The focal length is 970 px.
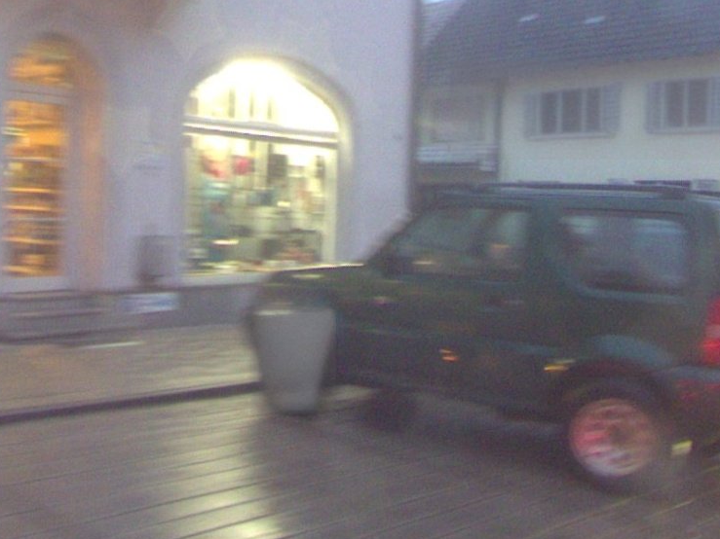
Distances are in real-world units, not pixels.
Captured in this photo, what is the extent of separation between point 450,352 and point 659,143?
2215 cm

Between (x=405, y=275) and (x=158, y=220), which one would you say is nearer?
(x=405, y=275)

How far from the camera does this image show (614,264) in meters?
7.11

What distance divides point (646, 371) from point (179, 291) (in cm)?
579

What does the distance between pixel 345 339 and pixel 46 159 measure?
4489mm

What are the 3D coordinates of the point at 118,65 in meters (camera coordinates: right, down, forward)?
(-2.47, -2.02, 9.62)

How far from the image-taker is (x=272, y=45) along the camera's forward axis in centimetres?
1156

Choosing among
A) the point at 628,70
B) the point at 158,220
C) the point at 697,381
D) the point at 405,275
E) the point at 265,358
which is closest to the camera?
the point at 697,381

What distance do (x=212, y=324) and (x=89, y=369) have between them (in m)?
3.12

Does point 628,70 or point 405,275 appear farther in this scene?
point 628,70

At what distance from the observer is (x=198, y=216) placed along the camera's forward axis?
12102 mm

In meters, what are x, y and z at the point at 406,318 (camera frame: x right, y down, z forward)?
(0.28, 0.31, 6.57)

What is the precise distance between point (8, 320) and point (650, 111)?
2265 cm

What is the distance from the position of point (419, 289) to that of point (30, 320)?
166 inches

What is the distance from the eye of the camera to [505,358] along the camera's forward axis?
6206 mm

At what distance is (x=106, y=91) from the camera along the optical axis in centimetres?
966

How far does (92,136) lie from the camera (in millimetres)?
9840

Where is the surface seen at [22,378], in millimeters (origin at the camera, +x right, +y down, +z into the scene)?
(-2484, 792, 6865)

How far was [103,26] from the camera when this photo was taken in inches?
370

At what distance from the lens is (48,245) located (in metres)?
10.9

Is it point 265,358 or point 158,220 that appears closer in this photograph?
point 265,358

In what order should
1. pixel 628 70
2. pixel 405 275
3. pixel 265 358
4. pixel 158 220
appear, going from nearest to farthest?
pixel 405 275, pixel 265 358, pixel 158 220, pixel 628 70

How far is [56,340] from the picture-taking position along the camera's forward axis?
8666 mm
